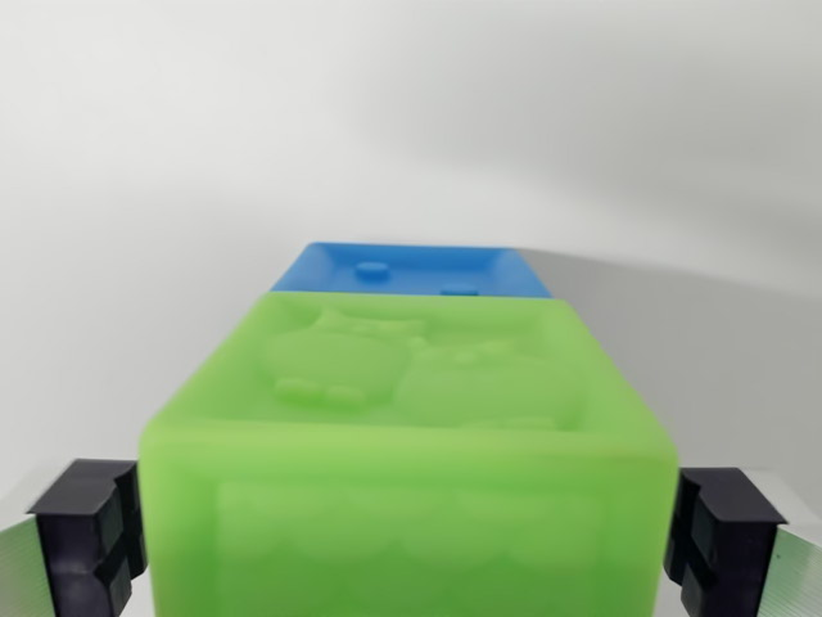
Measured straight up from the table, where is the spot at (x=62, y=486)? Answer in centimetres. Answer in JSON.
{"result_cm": 7.7}
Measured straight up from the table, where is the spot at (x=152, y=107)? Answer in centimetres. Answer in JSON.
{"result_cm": 0.0}
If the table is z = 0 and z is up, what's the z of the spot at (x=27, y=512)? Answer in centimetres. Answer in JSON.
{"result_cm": 8.4}
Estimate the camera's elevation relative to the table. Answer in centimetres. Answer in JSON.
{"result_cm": 16.0}
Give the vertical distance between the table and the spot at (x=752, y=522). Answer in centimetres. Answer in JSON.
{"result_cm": 8.2}
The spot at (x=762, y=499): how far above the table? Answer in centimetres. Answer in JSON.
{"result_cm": 7.6}
